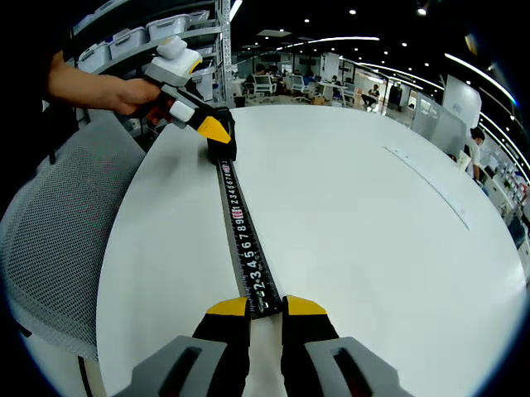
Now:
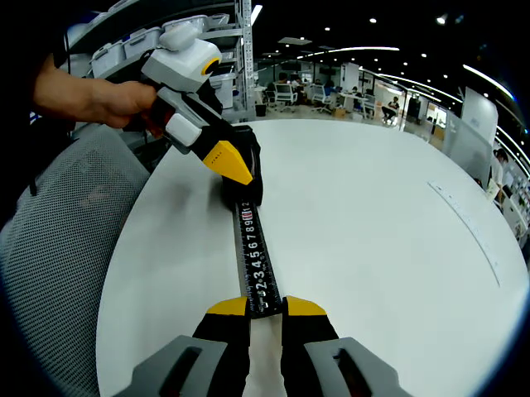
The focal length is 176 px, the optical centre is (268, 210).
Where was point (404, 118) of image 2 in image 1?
[385, 105]
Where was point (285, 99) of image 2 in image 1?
[264, 90]
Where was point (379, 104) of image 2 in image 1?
[359, 92]
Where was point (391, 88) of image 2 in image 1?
[372, 77]
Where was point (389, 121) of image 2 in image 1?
[369, 108]
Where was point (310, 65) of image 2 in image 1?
[290, 56]
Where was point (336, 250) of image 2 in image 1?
[290, 181]
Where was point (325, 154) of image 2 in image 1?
[290, 128]
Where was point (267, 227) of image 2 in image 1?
[240, 171]
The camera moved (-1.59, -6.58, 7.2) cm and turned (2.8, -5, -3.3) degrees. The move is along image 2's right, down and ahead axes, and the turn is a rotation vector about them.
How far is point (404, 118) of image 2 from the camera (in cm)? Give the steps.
In image 1: (385, 105)
Lens distortion: too large to triangulate
Depth ≈ 335.6 cm
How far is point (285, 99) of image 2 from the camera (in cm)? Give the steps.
In image 1: (264, 90)
Lens distortion: too large to triangulate
Depth ≈ 346.8 cm
